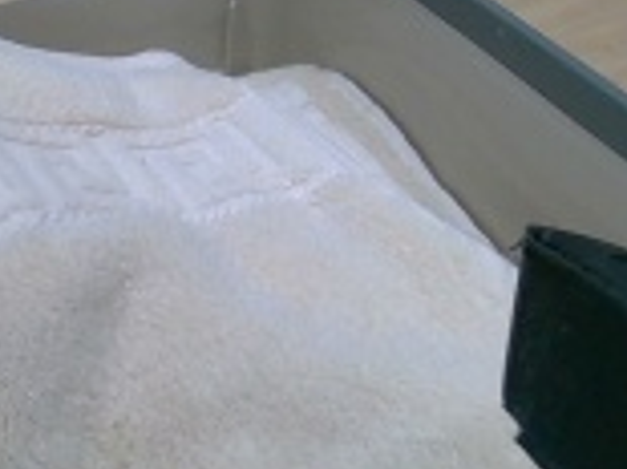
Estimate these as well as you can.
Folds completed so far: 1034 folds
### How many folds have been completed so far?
1034 folds

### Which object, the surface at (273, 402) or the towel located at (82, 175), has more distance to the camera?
The towel located at (82, 175) is the farther one.

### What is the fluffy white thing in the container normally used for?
Drying off

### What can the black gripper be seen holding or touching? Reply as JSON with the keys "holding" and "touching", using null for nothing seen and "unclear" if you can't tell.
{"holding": null, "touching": "unclear"}

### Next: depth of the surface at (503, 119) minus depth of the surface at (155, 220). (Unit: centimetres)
My estimate is 4 centimeters.

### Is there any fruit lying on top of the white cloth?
No, no fruit

